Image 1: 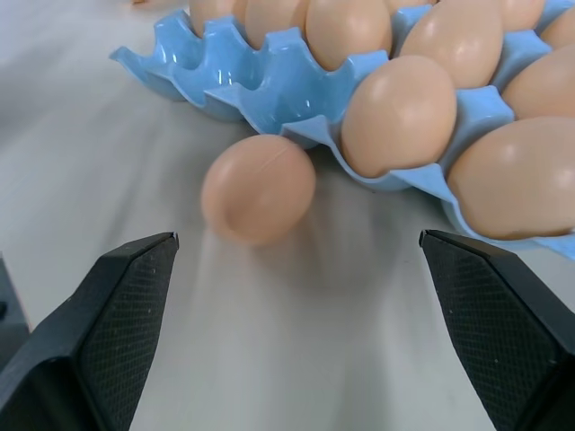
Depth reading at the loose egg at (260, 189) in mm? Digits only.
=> 137
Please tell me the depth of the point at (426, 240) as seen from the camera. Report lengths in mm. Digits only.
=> 106
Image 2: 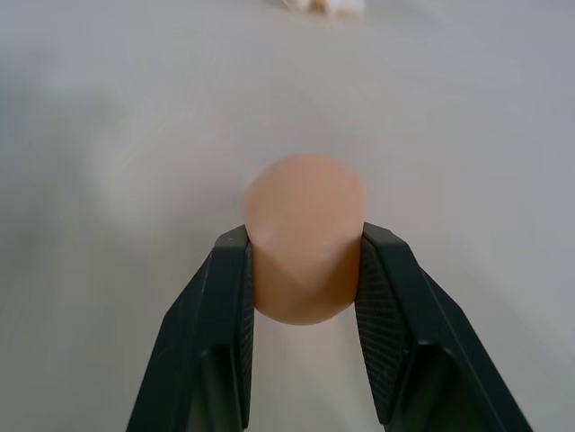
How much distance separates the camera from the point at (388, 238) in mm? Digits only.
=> 78
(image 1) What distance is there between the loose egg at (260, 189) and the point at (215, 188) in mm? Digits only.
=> 18
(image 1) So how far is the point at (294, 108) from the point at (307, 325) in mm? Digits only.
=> 110
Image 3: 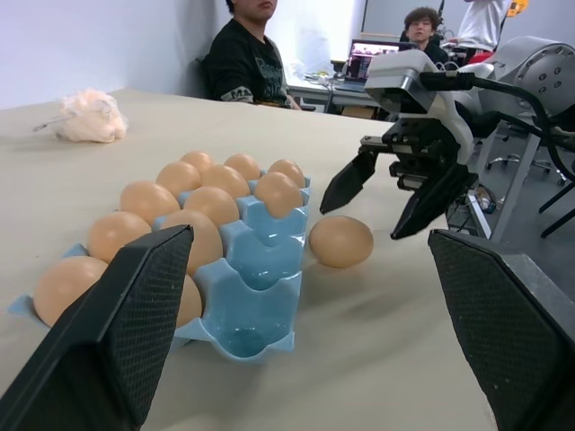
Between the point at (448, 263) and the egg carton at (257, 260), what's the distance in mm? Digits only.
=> 154
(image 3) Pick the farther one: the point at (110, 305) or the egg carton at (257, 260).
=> egg carton at (257, 260)
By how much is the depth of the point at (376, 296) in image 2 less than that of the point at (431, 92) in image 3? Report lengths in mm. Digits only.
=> 171
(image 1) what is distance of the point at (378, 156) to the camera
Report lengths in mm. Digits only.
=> 132
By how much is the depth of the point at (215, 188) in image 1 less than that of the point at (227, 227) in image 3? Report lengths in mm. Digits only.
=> 95
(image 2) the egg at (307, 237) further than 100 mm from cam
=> No.
